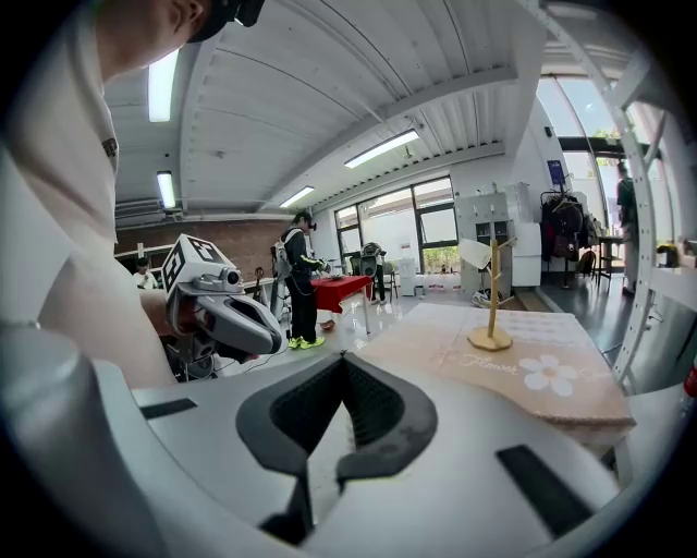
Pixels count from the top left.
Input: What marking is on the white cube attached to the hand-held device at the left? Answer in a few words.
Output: Black-and-white square marker patterns
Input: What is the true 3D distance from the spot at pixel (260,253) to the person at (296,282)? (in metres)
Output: 3.37
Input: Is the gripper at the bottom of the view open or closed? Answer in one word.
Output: Open
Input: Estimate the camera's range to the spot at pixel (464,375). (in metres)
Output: 0.34
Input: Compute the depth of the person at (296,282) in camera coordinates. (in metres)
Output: 1.74
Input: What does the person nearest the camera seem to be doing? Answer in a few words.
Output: Using a hand-held gripper device
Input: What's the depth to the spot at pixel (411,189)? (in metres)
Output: 3.63
